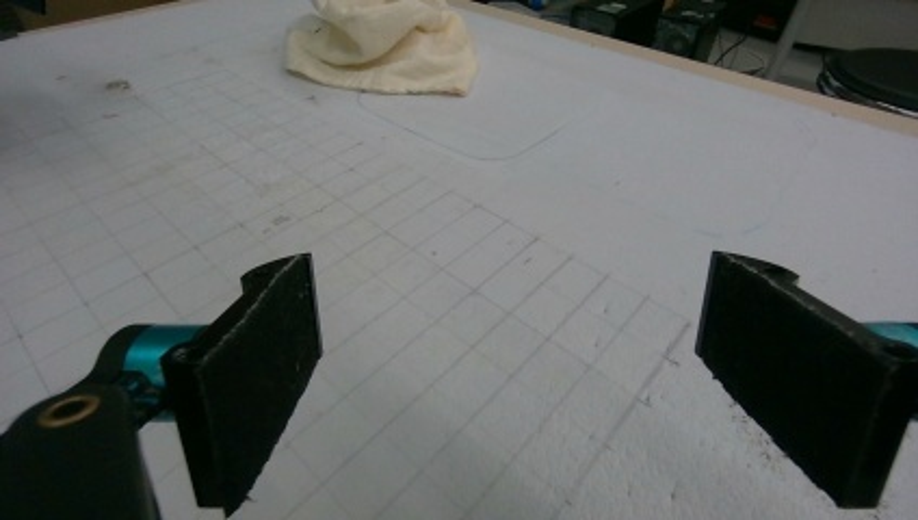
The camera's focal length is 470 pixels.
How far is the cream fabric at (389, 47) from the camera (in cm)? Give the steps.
Real size ~ 15.4 cm
Edge pixels: (286, 47), (473, 47)
Size in pixels = 473 - 286 = 187 px
Distance = focal length * real size / size in pixels = 470 * 15.4 / 187 = 38.7 cm
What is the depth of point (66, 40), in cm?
43.1
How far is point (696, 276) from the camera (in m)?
0.21
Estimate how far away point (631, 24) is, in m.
1.36
